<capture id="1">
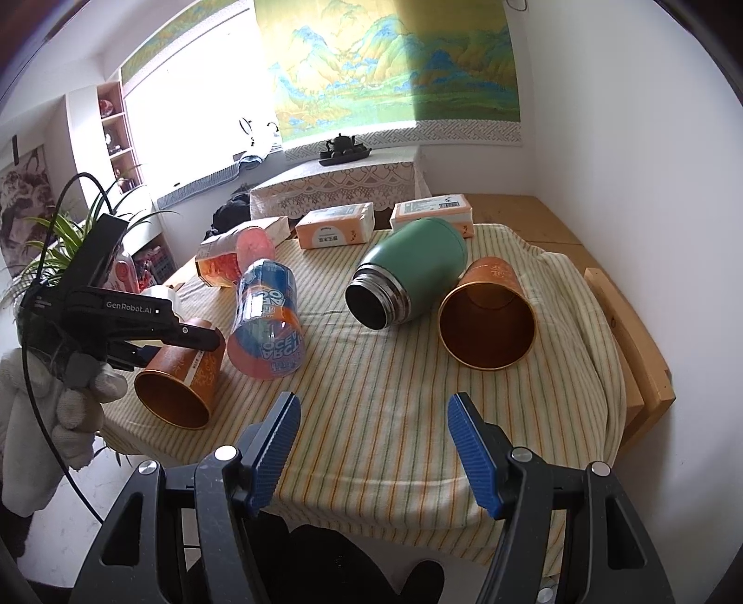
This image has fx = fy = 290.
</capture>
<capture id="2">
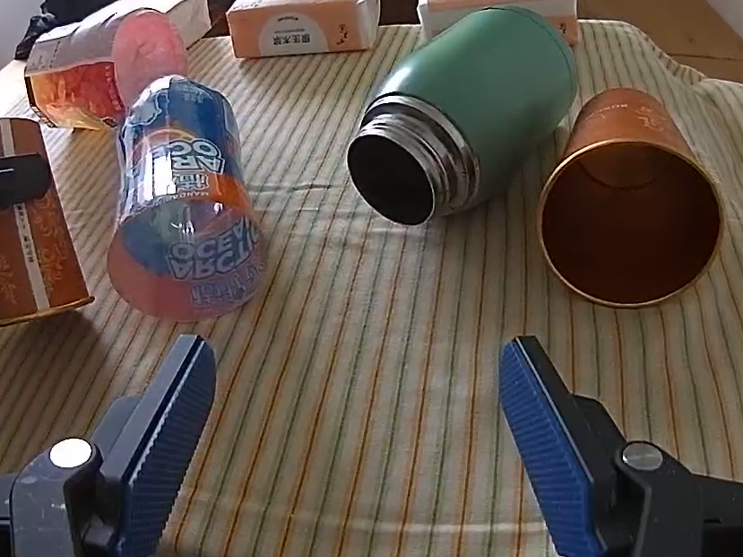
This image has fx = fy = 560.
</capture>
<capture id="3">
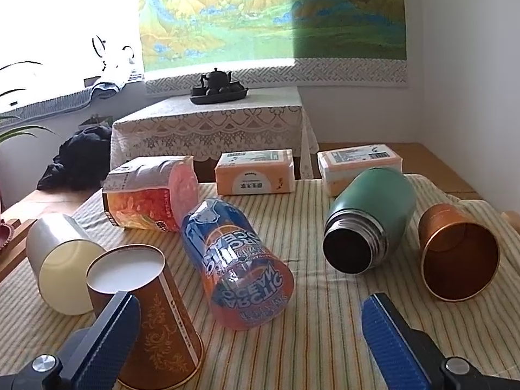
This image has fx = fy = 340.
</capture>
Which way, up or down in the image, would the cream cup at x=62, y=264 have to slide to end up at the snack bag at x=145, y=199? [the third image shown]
up
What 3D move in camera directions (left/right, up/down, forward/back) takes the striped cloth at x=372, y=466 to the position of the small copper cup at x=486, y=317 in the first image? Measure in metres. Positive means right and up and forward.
[0.107, 0.099, 0.085]
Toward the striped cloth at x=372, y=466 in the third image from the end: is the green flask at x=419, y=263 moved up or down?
down
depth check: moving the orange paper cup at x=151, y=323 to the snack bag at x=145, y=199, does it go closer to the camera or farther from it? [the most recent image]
farther
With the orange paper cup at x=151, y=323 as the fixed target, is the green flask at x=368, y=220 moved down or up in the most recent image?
down
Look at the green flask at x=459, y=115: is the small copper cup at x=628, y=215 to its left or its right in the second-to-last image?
right
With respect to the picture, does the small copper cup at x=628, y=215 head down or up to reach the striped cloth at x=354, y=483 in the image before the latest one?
down
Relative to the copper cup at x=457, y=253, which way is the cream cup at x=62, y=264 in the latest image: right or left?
left
